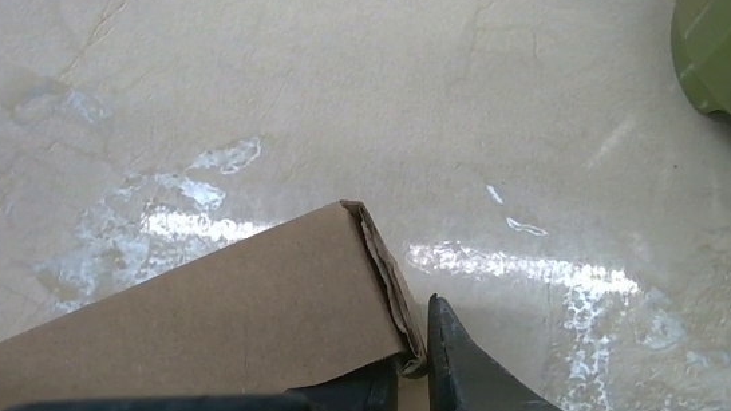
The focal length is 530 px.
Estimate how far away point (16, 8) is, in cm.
24.8
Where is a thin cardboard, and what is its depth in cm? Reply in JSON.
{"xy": [299, 304], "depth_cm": 8.7}
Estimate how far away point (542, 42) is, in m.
0.229
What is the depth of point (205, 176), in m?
0.232
